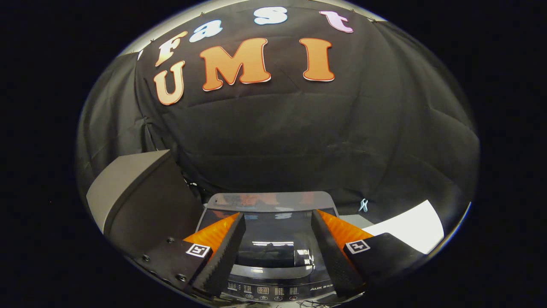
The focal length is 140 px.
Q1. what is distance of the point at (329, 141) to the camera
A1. 78.7 centimetres.

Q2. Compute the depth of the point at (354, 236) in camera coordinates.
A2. 8.0 centimetres.

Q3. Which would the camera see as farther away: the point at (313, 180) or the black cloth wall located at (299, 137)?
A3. The point at (313, 180).

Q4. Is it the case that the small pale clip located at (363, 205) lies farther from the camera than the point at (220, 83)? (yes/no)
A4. Yes.

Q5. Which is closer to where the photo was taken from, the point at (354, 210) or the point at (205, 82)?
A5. The point at (205, 82).

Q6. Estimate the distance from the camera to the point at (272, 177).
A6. 93.3 centimetres.

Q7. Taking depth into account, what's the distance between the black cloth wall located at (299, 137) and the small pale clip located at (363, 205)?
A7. 104.2 centimetres.

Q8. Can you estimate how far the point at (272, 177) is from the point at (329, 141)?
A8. 46.0 centimetres.

